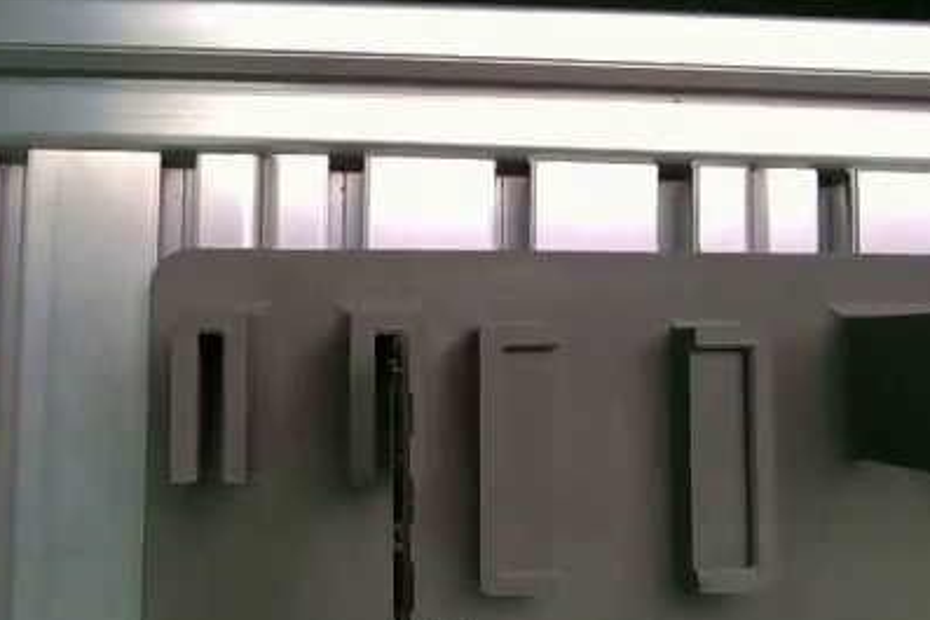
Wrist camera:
### how big is the grey holder block at x=725, y=361 lengthwise
Answer in centimetres. Return JSON.
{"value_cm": 5.8}

### Let's figure out how wide the grey holder block at x=725, y=361 is. Answer in centimetres. Return JSON.
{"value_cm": 2.1}

### What's the z-distance of the grey holder block at x=725, y=361 from the camera? Answer in centimetres. Return JSON.
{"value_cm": 20.6}

